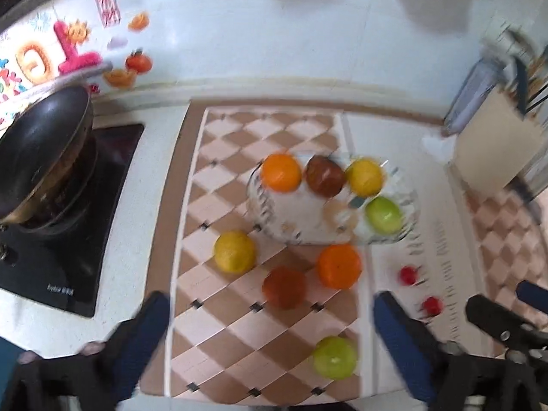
Question: Please tell me the depth of the orange at (338, 264) as seen from the camera. Report lengths in cm.
Answer: 32 cm

Question: How wide does the hand have to open to take the lemon at (233, 248) in cm?
Answer: 5 cm

Question: Looking at the orange at (338, 264), how wide is it in cm?
Answer: 6 cm

Question: How broad is the brown fruit at (326, 179) in cm?
Answer: 6 cm

